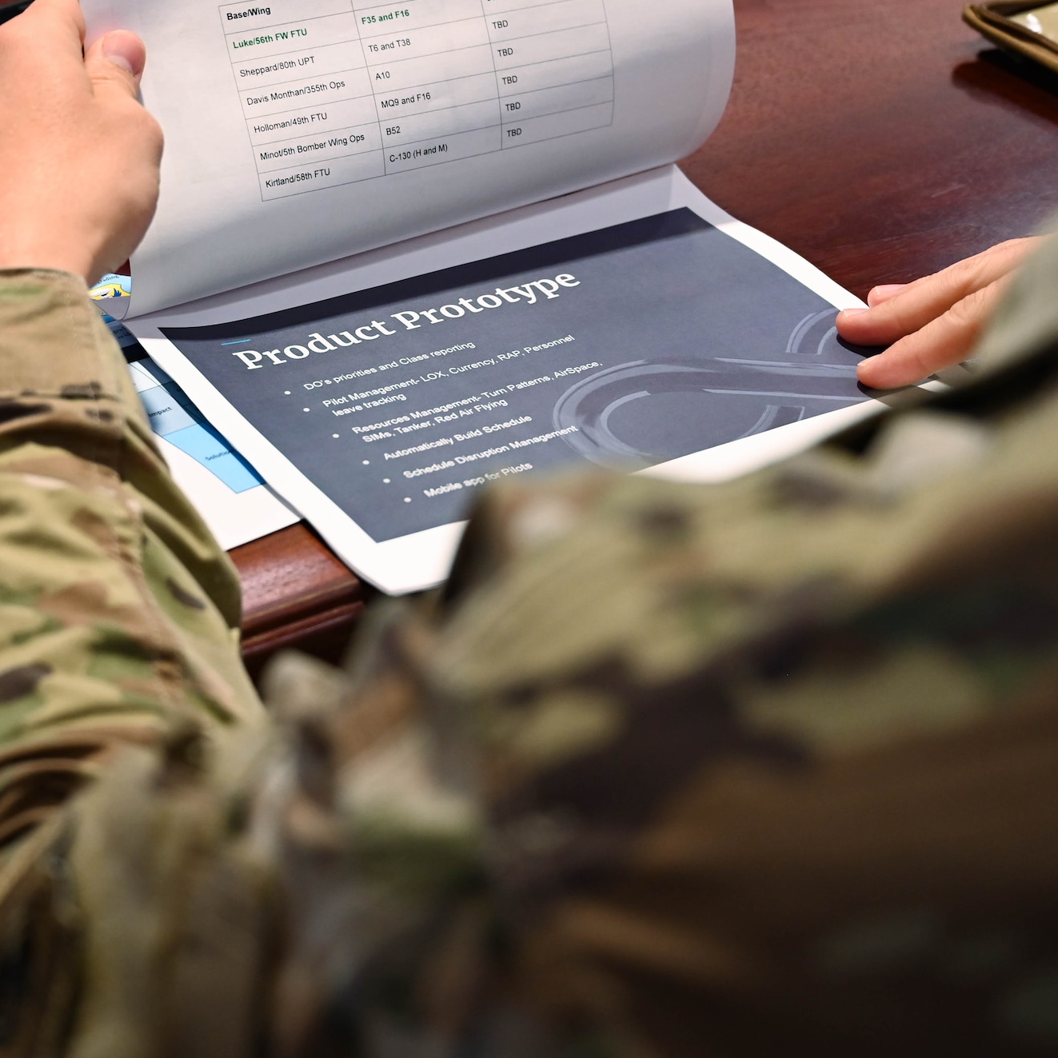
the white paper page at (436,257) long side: 25.2 centimetres
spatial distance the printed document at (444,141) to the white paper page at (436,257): 4.7 centimetres
